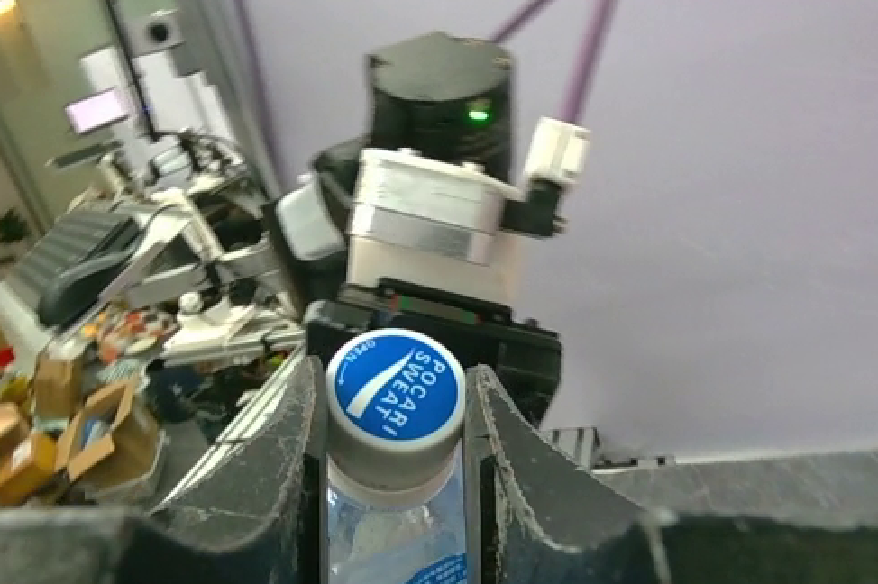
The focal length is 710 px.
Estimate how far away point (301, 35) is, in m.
0.747
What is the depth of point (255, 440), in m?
0.102
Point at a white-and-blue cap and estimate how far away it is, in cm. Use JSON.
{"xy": [393, 379], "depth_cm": 13.9}
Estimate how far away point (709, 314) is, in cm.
74.7
